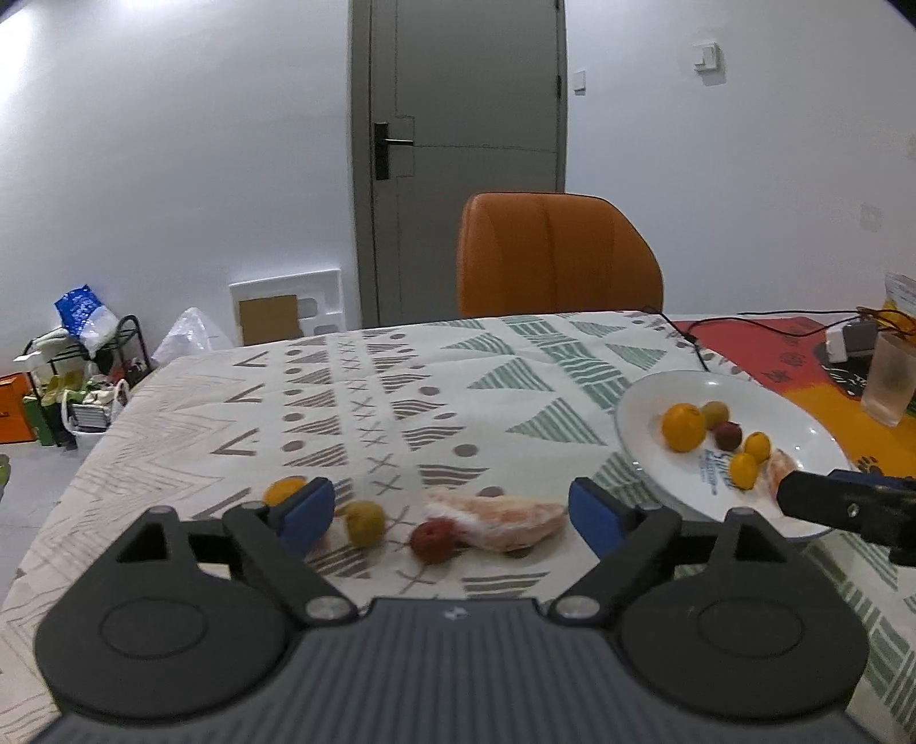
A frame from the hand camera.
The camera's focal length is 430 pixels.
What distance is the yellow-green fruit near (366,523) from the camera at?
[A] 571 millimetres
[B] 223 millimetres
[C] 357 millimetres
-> B
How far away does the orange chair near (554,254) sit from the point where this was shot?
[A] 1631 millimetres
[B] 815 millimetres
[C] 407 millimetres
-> B
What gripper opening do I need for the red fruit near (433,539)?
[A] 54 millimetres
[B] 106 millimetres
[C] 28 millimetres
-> C
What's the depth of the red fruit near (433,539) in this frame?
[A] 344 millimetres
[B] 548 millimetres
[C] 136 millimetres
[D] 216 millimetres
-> D
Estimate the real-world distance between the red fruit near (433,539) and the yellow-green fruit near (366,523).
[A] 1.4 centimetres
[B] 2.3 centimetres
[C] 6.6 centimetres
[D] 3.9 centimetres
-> D
